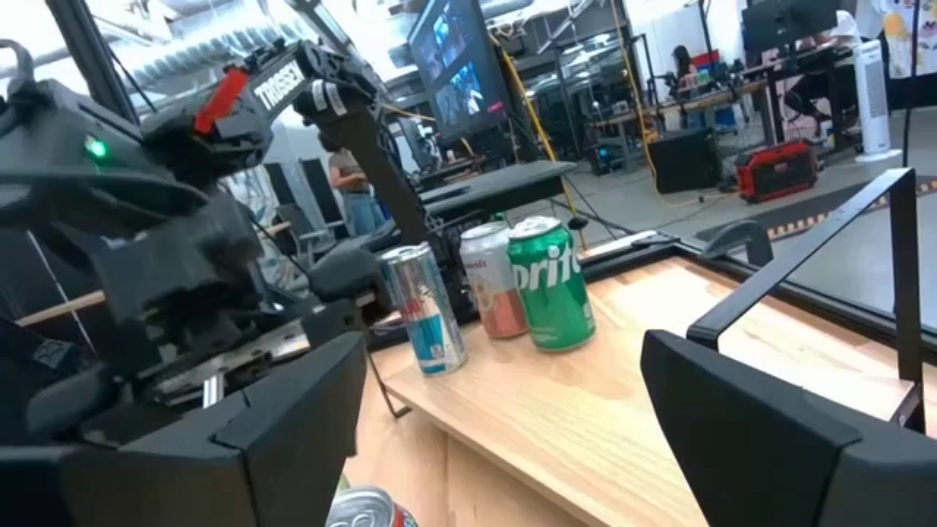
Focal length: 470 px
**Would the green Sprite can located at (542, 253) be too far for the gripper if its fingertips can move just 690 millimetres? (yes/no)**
No.

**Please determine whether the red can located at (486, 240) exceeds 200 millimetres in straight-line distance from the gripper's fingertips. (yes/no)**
Yes.

